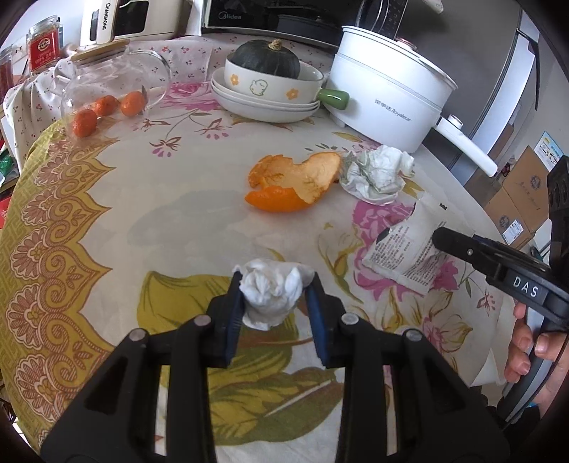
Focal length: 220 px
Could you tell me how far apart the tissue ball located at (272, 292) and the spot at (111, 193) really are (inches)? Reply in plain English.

The spot at (111, 193) lies at a distance from the tissue ball located at (272, 292) of about 6.9in.

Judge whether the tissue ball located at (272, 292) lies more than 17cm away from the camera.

No.

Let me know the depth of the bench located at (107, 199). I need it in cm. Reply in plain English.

The estimated depth of the bench located at (107, 199) from the camera is 15.6cm.

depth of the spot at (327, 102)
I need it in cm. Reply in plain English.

The spot at (327, 102) is at a depth of 27.4cm.

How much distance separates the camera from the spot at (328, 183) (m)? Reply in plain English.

The spot at (328, 183) appears at a camera distance of 0.190m.

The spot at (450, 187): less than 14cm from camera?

No.

